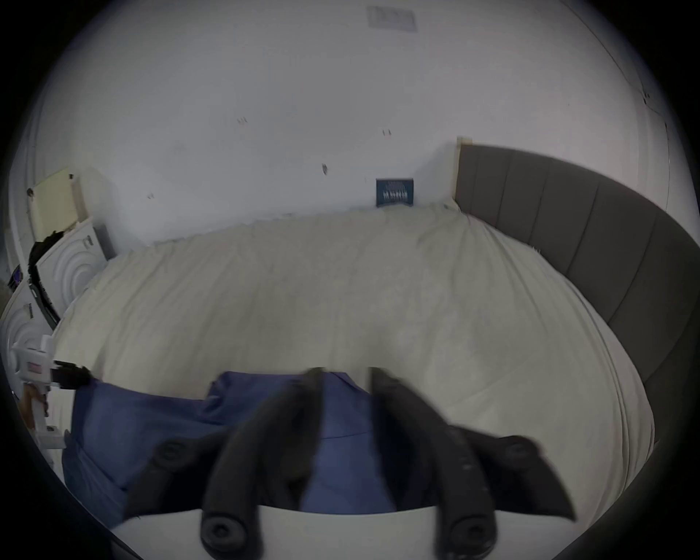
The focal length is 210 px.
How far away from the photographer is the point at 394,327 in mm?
303

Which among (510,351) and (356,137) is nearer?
(510,351)

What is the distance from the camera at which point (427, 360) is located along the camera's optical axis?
252mm

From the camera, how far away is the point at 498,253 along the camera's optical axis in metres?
0.43

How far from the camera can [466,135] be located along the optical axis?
28.66 inches

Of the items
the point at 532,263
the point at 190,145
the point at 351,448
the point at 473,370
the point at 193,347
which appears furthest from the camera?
the point at 190,145

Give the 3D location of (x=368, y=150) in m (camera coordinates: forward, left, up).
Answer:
(0.776, -0.079, 0.557)

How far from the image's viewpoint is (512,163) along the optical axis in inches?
16.91

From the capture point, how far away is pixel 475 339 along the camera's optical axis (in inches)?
10.43

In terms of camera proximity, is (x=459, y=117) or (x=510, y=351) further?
(x=459, y=117)

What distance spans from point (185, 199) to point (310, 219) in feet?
2.28

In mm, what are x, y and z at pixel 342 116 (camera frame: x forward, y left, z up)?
(680, 31, 679)

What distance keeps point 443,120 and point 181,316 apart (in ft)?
3.85

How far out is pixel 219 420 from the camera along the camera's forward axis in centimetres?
17.2

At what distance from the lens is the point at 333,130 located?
2.345ft

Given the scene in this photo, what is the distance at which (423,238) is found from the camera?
1.762ft

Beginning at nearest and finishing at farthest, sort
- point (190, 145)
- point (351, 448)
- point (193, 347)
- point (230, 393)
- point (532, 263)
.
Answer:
point (351, 448), point (230, 393), point (193, 347), point (532, 263), point (190, 145)

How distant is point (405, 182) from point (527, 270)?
68.3cm

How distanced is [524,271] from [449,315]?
0.800 ft

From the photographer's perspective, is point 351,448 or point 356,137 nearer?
point 351,448

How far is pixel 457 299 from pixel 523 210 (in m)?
0.39

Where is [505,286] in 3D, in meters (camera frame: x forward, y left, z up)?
(0.341, -0.312, -0.011)

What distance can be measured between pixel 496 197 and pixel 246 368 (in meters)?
0.80
